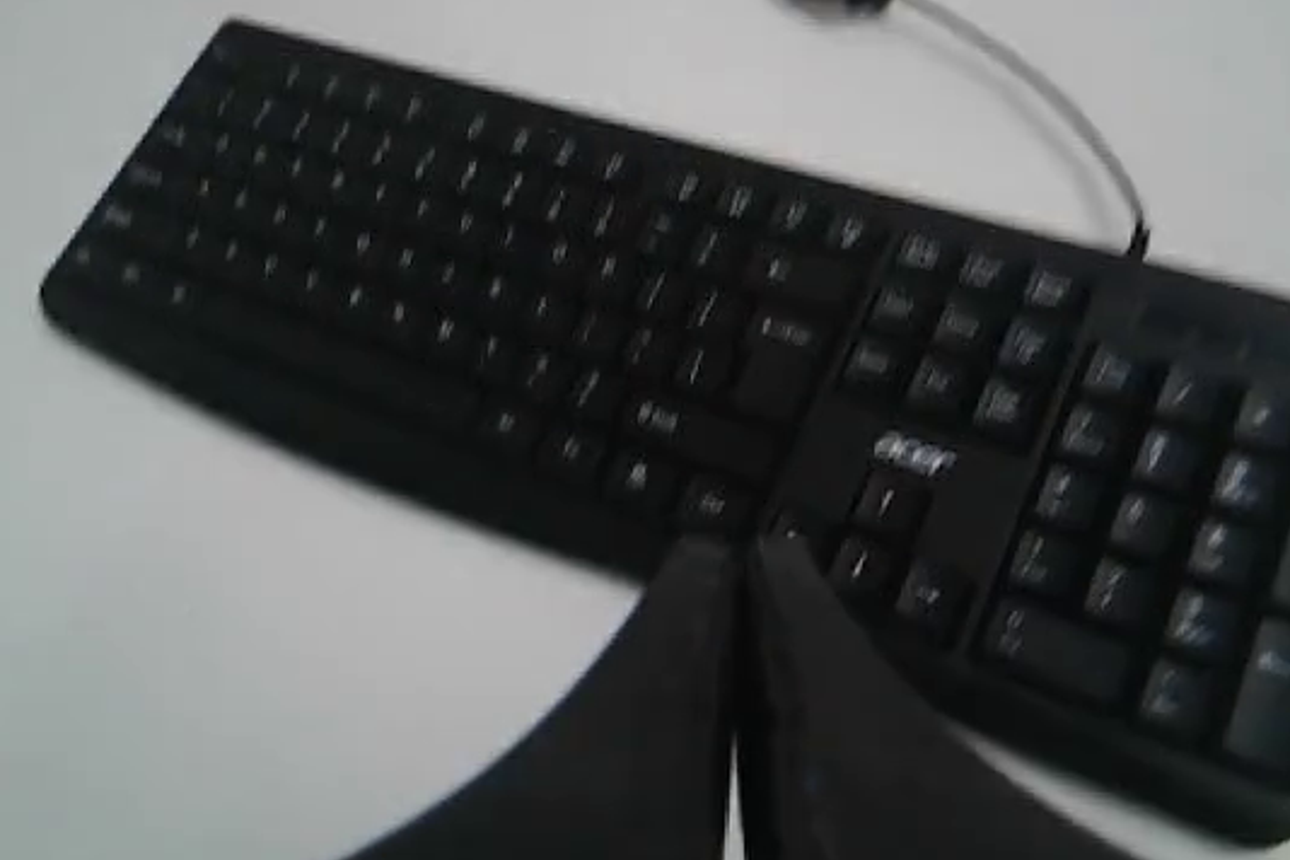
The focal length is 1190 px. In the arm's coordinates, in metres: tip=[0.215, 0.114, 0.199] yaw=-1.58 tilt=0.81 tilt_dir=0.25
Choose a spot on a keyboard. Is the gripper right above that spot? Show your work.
Keyboard: pixel (1093, 481)
Spot straight below the gripper: (926, 815)
Offset right in the picture ≈ 0.050 m
Offset up in the picture ≈ 0.079 m
Picture right, in the arm's axes = (cos(yaw), sin(yaw)) = (cos(-1.58), sin(-1.58)) = (-0.009, -1.000)
Picture up, in the arm's axes = (-sin(yaw), cos(yaw)) = (1.000, -0.009)
Move = offset right × picture right + offset up × picture up = 0.050 × (-0.009, -1.000) + 0.079 × (1.000, -0.009) = (0.079, -0.051) m
Goal = tip + move = (0.215, 0.114) + (0.079, -0.051) = (0.294, 0.063) m
Length of the move = √(0.079² + (-0.051)²) = 0.094 m
Lined up (within 0.02 m)? 0.094 ≥ 0.02, so no
